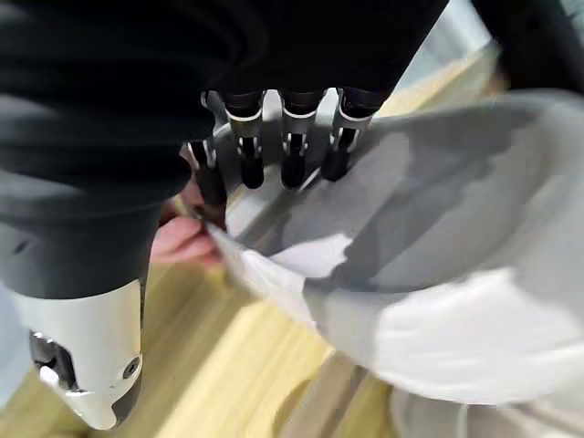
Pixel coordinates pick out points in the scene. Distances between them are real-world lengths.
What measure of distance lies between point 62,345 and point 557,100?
0.182 metres

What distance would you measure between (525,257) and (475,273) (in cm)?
1.2

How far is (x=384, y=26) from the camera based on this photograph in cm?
6.5

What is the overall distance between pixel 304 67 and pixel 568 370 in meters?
0.099

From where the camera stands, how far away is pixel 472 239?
0.113 metres

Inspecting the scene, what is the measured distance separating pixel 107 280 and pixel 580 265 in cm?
11.0

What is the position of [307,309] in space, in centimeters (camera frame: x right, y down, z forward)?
(1.0, 2.7, 10.0)

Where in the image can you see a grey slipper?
[438,275]

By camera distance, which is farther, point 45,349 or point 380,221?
point 380,221

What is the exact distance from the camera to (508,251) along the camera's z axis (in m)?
0.082

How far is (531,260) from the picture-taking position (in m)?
0.075

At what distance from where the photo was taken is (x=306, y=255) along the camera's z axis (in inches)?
6.11

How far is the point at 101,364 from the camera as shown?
0.077 meters

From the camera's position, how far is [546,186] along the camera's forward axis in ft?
0.305

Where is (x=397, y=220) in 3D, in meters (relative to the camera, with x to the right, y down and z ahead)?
(0.057, -0.006, 0.138)

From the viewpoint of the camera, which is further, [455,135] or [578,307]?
[455,135]

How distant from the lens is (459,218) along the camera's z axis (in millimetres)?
122
